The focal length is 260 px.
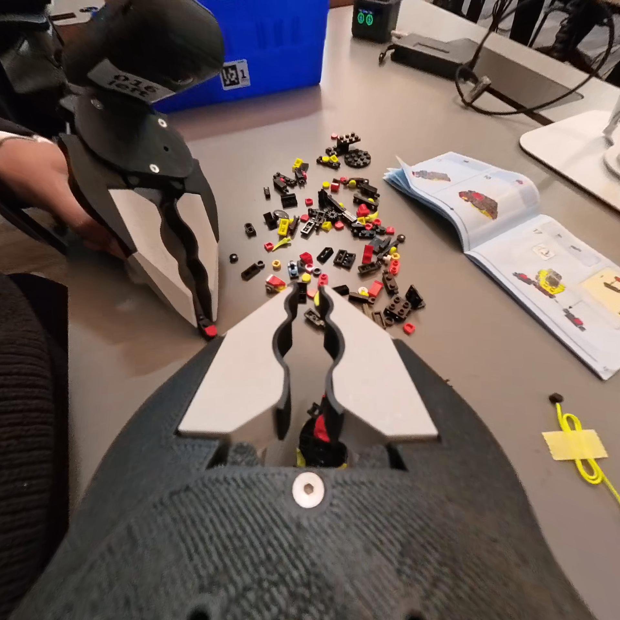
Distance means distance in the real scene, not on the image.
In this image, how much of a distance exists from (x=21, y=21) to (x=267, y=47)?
753 mm

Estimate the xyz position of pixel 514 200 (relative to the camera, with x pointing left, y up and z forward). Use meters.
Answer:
(-0.198, 0.106, 0.252)

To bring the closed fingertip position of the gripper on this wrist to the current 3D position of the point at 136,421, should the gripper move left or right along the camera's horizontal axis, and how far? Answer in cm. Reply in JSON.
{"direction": "left", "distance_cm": 4.4}

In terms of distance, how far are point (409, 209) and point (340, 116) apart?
19.8 centimetres

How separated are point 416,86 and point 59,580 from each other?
56.9 centimetres

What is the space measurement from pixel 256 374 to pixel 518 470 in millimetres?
184

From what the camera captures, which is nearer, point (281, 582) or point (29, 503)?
point (281, 582)

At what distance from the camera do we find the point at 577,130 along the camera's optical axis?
1.079 feet

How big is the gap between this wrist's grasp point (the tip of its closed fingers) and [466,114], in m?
0.396

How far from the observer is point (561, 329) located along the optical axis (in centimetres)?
20.1

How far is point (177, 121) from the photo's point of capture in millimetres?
365

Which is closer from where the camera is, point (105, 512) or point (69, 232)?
point (105, 512)

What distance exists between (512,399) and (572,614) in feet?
0.572

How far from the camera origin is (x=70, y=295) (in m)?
0.226

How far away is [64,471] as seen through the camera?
167 mm

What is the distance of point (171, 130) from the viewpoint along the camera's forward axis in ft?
0.648

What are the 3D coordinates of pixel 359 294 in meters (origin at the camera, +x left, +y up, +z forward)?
(-0.041, 0.012, 0.214)

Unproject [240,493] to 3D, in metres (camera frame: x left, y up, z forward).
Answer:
(0.013, -0.035, 0.049)

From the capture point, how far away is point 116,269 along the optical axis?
241 mm

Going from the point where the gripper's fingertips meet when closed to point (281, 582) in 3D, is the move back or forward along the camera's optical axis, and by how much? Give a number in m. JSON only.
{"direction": "back", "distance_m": 0.113}

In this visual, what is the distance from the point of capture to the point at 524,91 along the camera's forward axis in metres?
0.389

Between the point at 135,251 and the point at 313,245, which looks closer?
the point at 135,251

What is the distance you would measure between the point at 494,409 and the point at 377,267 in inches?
5.35

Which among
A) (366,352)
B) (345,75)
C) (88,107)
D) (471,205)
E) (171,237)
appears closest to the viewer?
(366,352)

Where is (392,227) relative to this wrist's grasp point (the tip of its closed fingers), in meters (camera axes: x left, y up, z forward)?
(-0.081, 0.067, 0.102)

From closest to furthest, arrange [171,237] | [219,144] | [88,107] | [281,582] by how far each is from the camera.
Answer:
[281,582]
[88,107]
[171,237]
[219,144]

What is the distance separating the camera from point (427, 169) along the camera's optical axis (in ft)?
0.967
